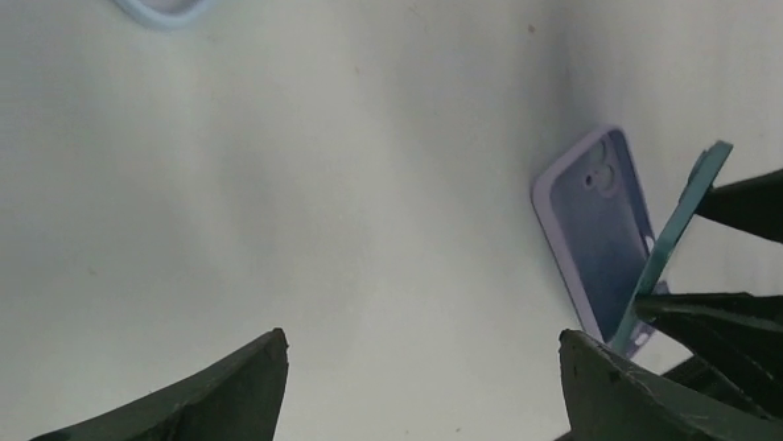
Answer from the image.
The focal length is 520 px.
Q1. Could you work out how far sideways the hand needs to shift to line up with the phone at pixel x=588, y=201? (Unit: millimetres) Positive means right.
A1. 99

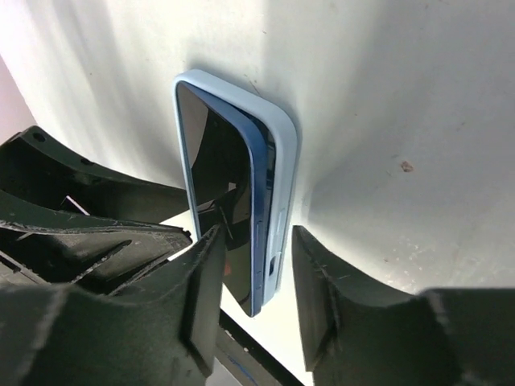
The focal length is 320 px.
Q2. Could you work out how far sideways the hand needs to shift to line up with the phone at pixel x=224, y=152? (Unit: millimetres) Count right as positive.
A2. -16

